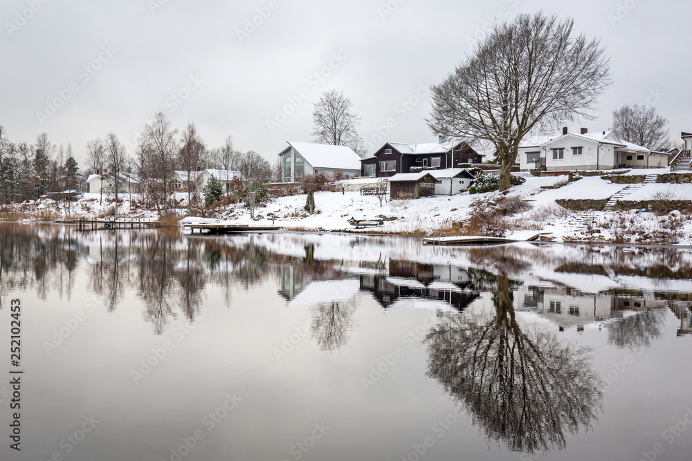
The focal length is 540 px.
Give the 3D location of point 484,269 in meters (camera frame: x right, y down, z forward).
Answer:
(5.26, 1.48, 20.42)

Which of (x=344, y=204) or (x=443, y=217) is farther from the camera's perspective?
(x=344, y=204)

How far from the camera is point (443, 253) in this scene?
27.0m

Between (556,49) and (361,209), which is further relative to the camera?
(361,209)

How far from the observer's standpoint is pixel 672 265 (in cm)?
2173

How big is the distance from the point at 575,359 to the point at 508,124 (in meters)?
37.1

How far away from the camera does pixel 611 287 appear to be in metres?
16.3

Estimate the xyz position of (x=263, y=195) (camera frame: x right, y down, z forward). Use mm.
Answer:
(-9330, -4016, 60938)

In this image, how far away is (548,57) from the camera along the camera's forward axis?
40.9 m

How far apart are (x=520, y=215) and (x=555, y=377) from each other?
33213 millimetres

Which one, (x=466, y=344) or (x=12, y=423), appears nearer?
(x=12, y=423)

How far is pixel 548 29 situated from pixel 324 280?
32.7 meters

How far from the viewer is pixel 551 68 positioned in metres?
41.1

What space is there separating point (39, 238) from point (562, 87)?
40268 mm

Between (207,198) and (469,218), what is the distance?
35.6 metres

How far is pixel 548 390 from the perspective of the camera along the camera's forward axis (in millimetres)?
7660

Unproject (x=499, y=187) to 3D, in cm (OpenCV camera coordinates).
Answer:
(1322, -369, 4600)

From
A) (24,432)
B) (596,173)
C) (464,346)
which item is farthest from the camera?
(596,173)

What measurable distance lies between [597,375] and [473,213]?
34.8m

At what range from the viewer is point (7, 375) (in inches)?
331

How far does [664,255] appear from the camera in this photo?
2562 cm

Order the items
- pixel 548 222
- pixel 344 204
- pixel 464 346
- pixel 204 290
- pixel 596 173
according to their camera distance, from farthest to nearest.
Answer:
pixel 344 204 > pixel 596 173 > pixel 548 222 > pixel 204 290 > pixel 464 346

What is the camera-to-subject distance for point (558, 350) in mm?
9594
